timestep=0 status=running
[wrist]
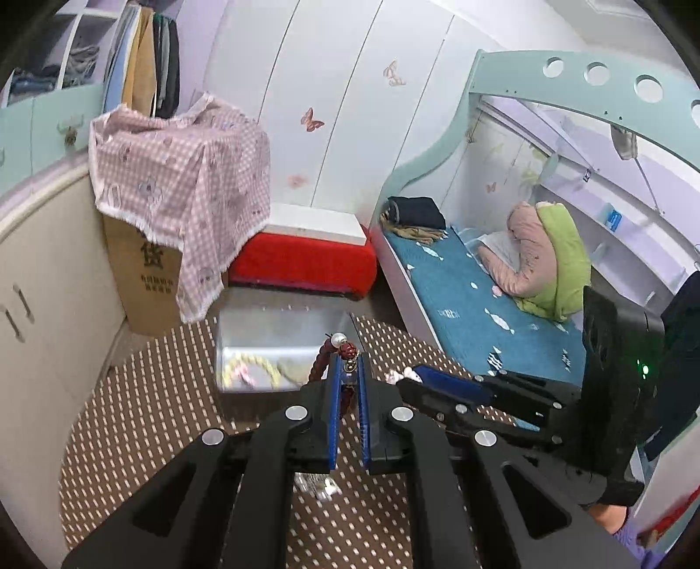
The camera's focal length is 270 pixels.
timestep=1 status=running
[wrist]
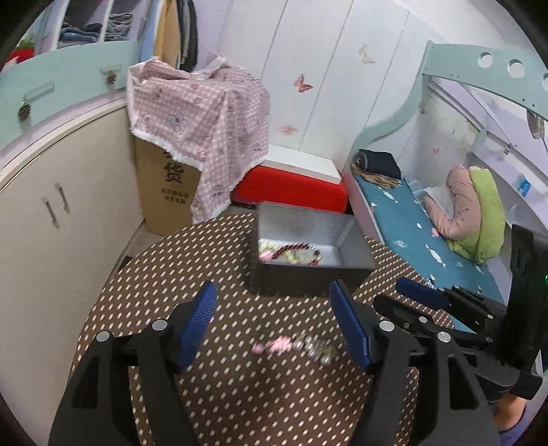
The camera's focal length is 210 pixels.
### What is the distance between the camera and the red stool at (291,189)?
about 52.5 in

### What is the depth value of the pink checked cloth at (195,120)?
about 25.7 in

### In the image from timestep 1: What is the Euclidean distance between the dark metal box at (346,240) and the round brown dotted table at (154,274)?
about 10.7 in

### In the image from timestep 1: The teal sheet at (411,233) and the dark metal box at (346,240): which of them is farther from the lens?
the teal sheet

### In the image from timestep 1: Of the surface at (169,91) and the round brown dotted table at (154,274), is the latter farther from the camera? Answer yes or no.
no

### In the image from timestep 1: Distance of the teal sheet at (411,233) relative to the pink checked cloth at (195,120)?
about 46.2 in

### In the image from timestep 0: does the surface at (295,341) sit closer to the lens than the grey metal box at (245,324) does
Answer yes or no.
no

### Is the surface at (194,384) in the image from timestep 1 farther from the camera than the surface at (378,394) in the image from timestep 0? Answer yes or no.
yes

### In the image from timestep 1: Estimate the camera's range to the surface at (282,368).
about 7.4 in

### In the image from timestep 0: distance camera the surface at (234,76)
about 36.9 in

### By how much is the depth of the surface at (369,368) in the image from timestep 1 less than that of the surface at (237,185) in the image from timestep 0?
31.2 in

